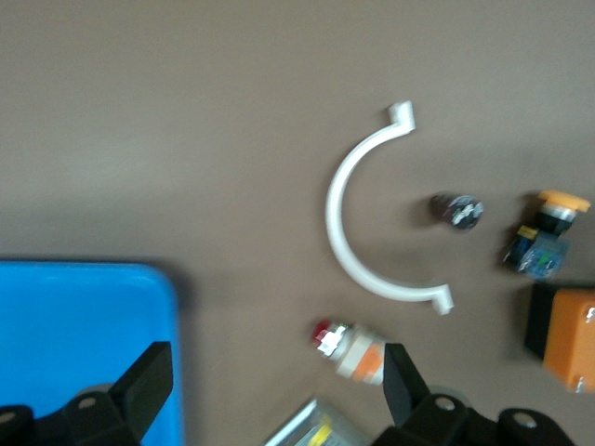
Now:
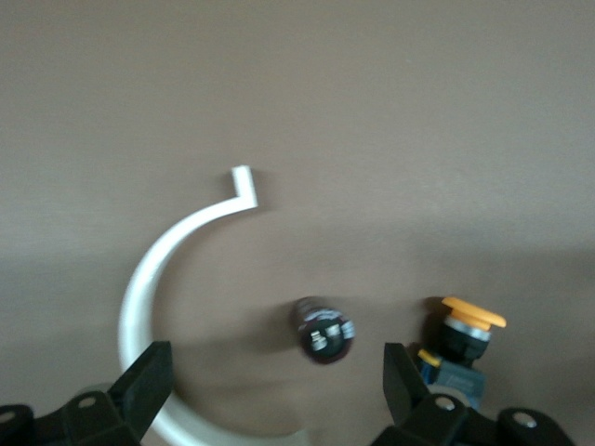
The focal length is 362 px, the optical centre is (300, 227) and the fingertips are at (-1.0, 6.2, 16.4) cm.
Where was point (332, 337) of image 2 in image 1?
[467, 213]
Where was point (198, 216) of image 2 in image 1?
[374, 138]
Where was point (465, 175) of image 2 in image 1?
[565, 98]
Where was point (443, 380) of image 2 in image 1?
[538, 246]
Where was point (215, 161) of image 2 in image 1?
[378, 99]
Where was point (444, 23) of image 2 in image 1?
out of view
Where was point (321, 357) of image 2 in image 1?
[457, 229]
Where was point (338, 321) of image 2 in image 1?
[473, 202]
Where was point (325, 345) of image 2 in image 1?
[462, 219]
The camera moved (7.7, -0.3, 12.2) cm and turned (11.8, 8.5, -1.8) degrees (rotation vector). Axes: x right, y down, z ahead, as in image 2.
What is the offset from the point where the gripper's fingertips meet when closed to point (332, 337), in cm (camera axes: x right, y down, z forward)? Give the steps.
Match in image 1: (467, 213)
Lens distortion: small
Corrected for the turn = (467, 213) rotated by (-11.8, -8.5, 1.8) degrees = (407, 291)
Parallax in x = 407 − 332 = 75 px
Pixels from centre = 407 − 300 = 107 px
Depth = (focal length × move right − pixels from centre × move ahead) / parallax = (362 × 7.7 − 107 × 12.2) / 75 = (2787.4 − 1305.4) / 75 = 1482 / 75 = 19.8 cm
Right of the camera = (x − centre x) × depth / focal length = (332 − 300) × 19.8 / 362 = 1.8 cm
Down from the camera = (y − centre y) × depth / focal length = (337 − 227) × 19.8 / 362 = 6.0 cm
Offset = (right, down, depth) − fingertips = (1.8, 6.0, 19.8) − (-1.0, 6.2, 16.4) = (2.8, -0.2, 3.4) cm
Between the fingers? no
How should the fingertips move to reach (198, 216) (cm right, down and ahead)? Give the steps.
Match in image 1: (374, 138)
Lens distortion: small
Corrected for the turn = (374, 138) rotated by (-11.8, -8.5, 1.8) degrees = (319, 217)
Parallax in x = 319 − 198 = 121 px
Pixels from centre = 319 − 300 = 19 px
Depth = (focal length × move right − pixels from centre × move ahead) / parallax = (362 × 7.7 − 19 × 12.2) / 121 = (2787.4 − 231.8) / 121 = 2555.6 / 121 = 21.1 cm
Right of the camera = (x − centre x) × depth / focal length = (198 − 300) × 21.1 / 362 = -5.9 cm
Down from the camera = (y − centre y) × depth / focal length = (216 − 227) × 21.1 / 362 = -0.6 cm
Offset = (right, down, depth) − fingertips = (-5.9, -0.6, 21.1) − (-1.0, 6.2, 16.4) = (-4.9, -6.8, 4.7) cm
Between the fingers? no
